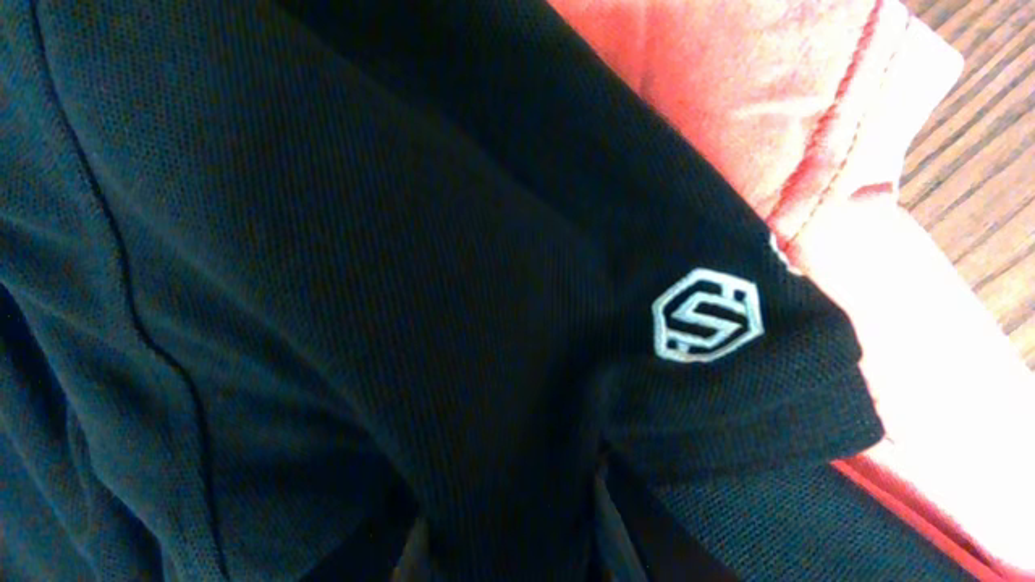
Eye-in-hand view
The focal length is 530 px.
width check, the small white logo at pixel (705, 309) vs 4 cm: is it wider
Write 1 for yes and 0 for no.
Answer:
0
Give me the depth of the small white logo at pixel (705, 309). Give it in centimeters. No need to be exact.
Answer:
I'd estimate 9 cm.
At what distance from the camera does the dark fabric at pixel (358, 210) appear? Give it in centimeters. No need to be exact.
Answer:
Estimated at 8 cm.
How far are the small white logo at pixel (705, 309) and the dark fabric at pixel (358, 210) from each other? Give it in centimeters. No need to be exact.
Answer:
Around 6 cm.
